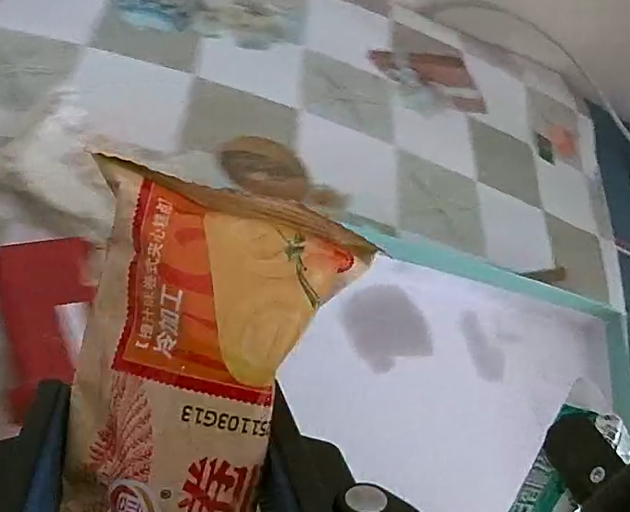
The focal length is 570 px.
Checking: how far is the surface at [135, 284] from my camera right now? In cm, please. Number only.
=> 9.1
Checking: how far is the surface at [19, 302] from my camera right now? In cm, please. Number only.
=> 19.5
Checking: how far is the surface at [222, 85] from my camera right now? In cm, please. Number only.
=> 32.3
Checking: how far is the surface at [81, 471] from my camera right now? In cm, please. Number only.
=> 8.7
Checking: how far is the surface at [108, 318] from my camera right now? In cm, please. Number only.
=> 9.0
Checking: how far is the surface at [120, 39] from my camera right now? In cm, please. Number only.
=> 30.9
